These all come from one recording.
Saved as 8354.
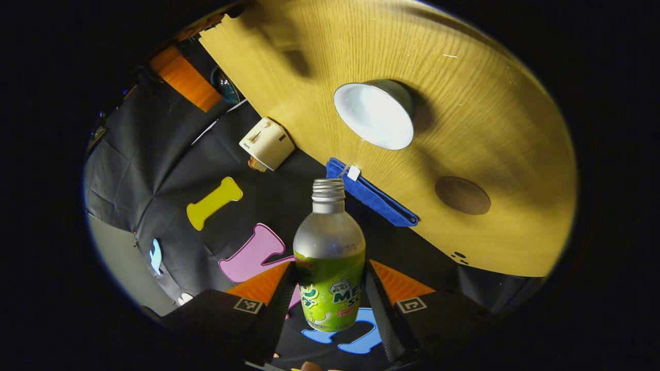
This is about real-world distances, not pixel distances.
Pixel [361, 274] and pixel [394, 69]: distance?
193 mm

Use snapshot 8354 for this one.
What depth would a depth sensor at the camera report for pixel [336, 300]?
100 mm

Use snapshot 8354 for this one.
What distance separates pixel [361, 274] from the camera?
112 mm

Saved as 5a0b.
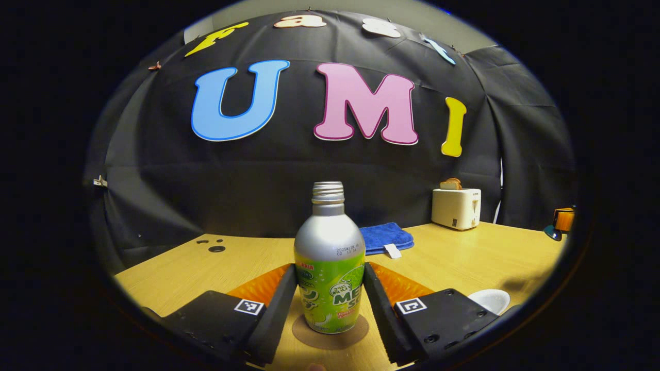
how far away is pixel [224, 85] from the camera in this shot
323 mm

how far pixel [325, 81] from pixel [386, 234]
528 mm

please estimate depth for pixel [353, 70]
381 mm

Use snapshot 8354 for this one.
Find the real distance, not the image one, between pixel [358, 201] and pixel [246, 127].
553 mm

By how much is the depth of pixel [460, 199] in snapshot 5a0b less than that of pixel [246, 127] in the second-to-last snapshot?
147 mm

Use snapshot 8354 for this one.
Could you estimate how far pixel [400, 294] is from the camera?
70 mm

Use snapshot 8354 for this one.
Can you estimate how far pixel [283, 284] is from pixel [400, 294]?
74 mm

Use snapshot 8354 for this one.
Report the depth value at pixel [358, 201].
546 mm

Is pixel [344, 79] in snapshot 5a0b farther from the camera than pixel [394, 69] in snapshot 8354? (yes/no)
yes

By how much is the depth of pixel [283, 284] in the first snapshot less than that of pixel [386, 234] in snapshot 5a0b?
342 mm

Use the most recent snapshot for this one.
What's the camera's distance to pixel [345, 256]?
98 mm

